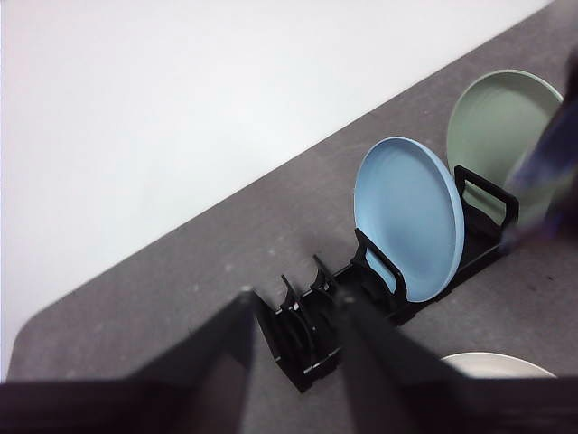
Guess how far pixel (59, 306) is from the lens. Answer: 0.817 m, roughly.
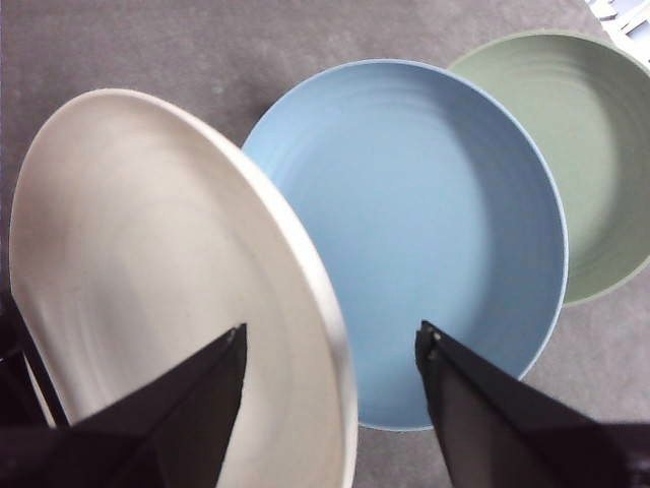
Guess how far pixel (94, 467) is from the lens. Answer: 0.062 m, roughly.
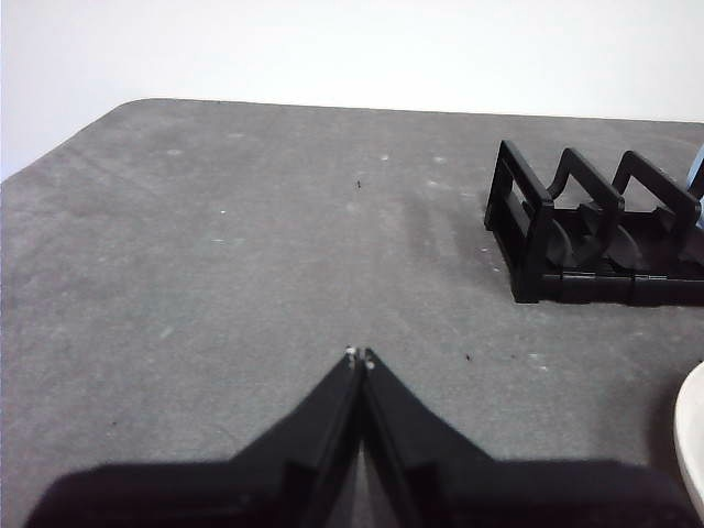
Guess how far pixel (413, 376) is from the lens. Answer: 0.291 m, roughly.
